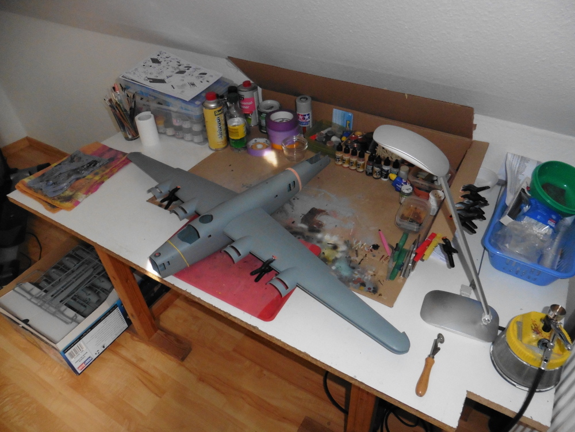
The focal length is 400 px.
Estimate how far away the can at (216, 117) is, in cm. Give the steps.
Opposite edges: (210, 91), (219, 150)
Real size ≈ 20.8 cm
Size in the image = sqrt((219 - 210)^2 + (150 - 91)^2) = 60 px
Depth = focal length * real size / size in the image = 400 * 20.8 / 60 = 138.7 cm
